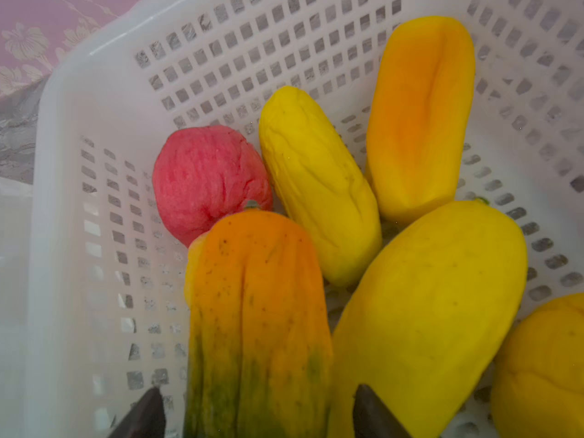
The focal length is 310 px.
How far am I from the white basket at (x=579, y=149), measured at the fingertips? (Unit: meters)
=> 0.190 meters.
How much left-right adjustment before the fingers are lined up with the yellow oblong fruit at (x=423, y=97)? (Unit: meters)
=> 0.089 meters right.
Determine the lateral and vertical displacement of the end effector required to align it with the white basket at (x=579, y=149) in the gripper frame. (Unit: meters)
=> 0.160 meters right / 0.051 meters up.
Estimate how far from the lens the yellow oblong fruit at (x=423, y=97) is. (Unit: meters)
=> 0.159 meters.
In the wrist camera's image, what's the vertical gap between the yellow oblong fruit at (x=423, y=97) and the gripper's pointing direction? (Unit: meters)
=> 0.071 meters up.
